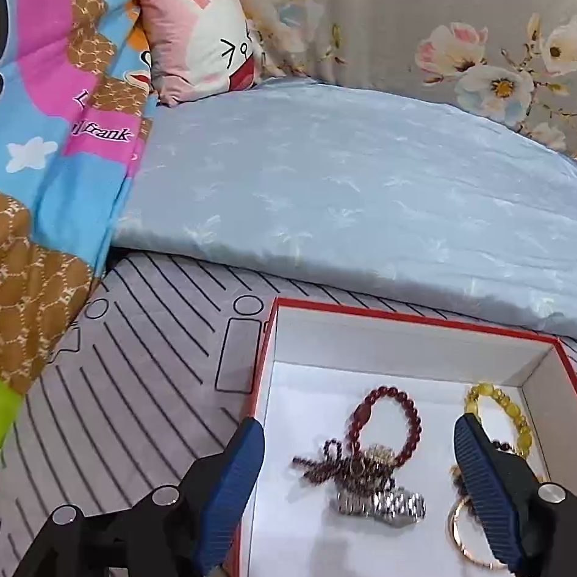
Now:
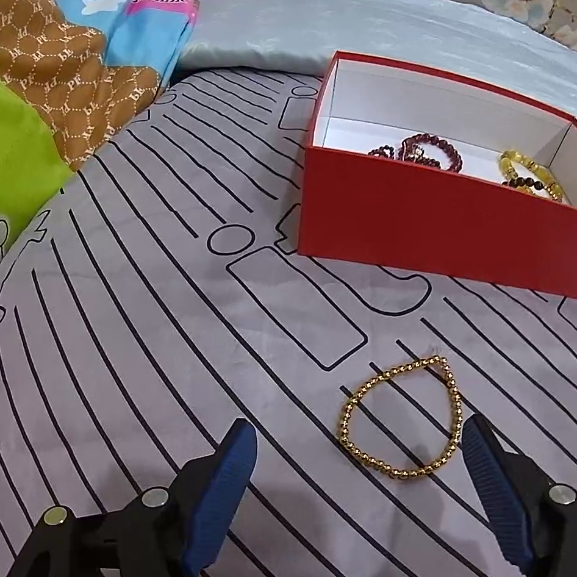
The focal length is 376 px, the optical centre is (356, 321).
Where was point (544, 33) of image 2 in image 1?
[521, 132]
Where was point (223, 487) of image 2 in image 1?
on the gripper
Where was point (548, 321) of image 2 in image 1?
out of view
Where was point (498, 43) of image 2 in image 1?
[473, 164]
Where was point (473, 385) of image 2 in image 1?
out of view
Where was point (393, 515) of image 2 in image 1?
out of view
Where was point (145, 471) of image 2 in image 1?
out of view
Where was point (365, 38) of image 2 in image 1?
[323, 203]
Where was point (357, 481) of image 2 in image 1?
out of view
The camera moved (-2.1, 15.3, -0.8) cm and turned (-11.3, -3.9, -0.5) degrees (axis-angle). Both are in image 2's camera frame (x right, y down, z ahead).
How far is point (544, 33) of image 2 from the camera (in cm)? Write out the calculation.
Same point in image 1: (521, 132)
Lens distortion: too large to triangulate
Depth ≈ 78.6 cm
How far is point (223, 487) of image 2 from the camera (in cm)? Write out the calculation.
Same point in image 1: it moves with the camera, so can't triangulate
Depth ≈ 8.4 cm
